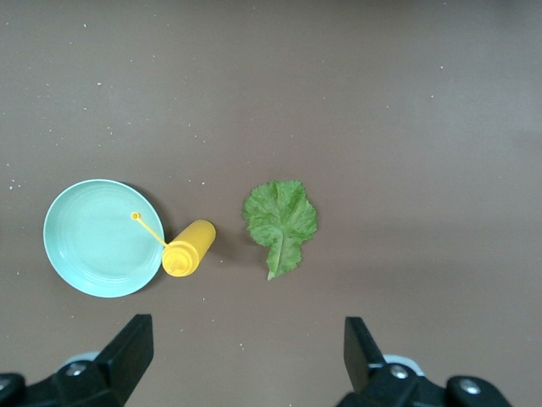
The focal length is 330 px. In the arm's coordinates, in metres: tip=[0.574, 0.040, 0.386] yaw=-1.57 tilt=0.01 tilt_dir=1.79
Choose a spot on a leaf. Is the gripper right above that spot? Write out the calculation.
Leaf: at (279, 214)
Going straight down, the gripper lands at: (267, 214)
Gap right in the picture ≈ 0.021 m
Gap up in the picture ≈ 0.000 m
Picture right, in the arm's axes = (cos(yaw), sin(yaw)) = (cos(-1.57), sin(-1.57)) = (0.001, -1.000)
Picture up, in the arm's axes = (-sin(yaw), cos(yaw)) = (1.000, 0.001)
Move = gap right * picture right + gap up * picture up = 0.021 * (0.001, -1.000) + 0.000 * (1.000, 0.001) = (0.000, -0.021) m
Target = tip + move = (0.574, 0.040) + (0.000, -0.021) = (0.574, 0.019) m
Distance to move = sqrt(0.000^2 + (-0.021)^2) = 0.021 m
Lined up (within 0.02 m)? 0.021 >= 0.02, so no
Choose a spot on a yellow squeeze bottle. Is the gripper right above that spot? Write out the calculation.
Yellow squeeze bottle: at (183, 254)
Going straight down, the gripper lands at: (267, 214)
Gap right in the picture ≈ -0.101 m
Gap up in the picture ≈ -0.029 m
Picture right, in the arm's axes = (cos(yaw), sin(yaw)) = (cos(-1.57), sin(-1.57)) = (0.001, -1.000)
Picture up, in the arm's axes = (-sin(yaw), cos(yaw)) = (1.000, 0.001)
Move = gap right * picture right + gap up * picture up = -0.101 * (0.001, -1.000) + (-0.029) * (1.000, 0.001) = (-0.029, 0.101) m
Target = tip + move = (0.574, 0.040) + (-0.029, 0.101) = (0.545, 0.141) m
Distance to move = sqrt((-0.029)^2 + 0.101^2) = 0.105 m
Lined up (within 0.02 m)? 0.105 >= 0.02, so no
